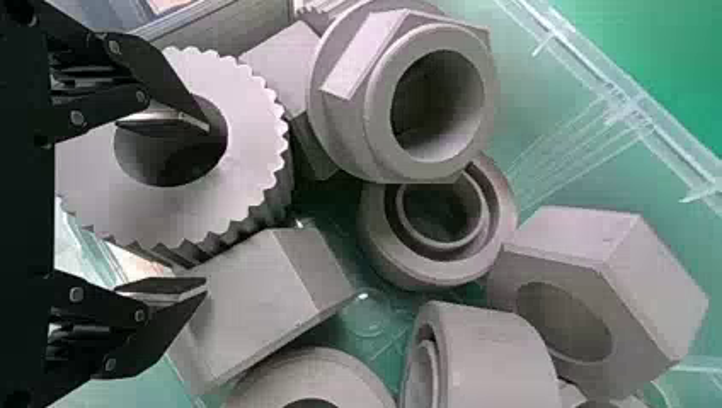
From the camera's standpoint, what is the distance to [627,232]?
15.4 centimetres

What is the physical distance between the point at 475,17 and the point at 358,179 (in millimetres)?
132

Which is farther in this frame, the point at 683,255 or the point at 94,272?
the point at 94,272

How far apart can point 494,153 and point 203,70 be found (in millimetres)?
177

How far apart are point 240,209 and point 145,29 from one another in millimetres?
114

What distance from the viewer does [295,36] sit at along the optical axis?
0.210m

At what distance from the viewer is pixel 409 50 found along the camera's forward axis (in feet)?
0.470

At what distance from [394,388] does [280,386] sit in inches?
3.48

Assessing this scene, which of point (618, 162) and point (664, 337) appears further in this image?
point (618, 162)

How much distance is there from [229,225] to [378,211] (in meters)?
0.091

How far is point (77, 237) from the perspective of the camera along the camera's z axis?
0.730ft

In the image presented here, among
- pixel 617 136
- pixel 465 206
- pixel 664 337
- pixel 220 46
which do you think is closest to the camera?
pixel 664 337

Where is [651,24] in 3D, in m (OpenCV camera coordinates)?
(0.317, -0.201, 0.399)

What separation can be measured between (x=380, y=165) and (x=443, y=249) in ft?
0.255

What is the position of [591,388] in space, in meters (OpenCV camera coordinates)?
(0.116, 0.092, 0.185)

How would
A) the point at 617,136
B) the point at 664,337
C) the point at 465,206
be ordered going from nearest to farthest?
the point at 664,337, the point at 617,136, the point at 465,206

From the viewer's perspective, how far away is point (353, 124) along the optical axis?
15.5cm

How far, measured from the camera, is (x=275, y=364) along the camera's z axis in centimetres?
18.6

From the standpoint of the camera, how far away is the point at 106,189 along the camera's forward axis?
146 millimetres

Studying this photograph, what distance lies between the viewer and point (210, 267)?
17.4 centimetres

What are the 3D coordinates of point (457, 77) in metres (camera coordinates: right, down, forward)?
(0.045, -0.062, 0.174)

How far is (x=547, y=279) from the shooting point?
0.171 meters

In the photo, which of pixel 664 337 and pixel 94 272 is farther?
pixel 94 272
